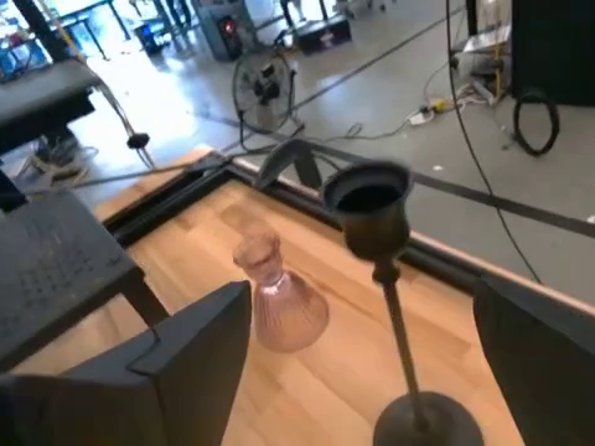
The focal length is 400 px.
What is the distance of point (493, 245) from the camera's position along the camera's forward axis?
143.5 centimetres

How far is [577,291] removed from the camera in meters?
1.185

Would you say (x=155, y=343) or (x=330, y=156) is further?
(x=330, y=156)

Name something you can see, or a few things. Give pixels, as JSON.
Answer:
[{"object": "stem", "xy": [394, 311]}]

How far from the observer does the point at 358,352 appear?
318mm

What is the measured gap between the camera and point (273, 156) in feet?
1.758

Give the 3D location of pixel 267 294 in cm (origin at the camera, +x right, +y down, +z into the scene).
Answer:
(-2.4, 5.8, 33.0)

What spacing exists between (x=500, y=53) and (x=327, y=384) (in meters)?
2.724

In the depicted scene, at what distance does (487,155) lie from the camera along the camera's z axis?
187.1cm

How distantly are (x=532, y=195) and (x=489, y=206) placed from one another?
181 mm

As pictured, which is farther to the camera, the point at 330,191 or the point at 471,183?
the point at 471,183

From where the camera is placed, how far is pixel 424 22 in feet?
12.405

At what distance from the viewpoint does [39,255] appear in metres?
0.317

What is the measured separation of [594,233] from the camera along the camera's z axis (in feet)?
4.357

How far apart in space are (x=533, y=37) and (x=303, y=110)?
1.585 meters

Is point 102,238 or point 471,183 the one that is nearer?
point 102,238

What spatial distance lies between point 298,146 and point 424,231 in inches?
46.58

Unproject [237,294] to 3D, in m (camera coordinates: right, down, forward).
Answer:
(-0.013, 0.016, 0.092)
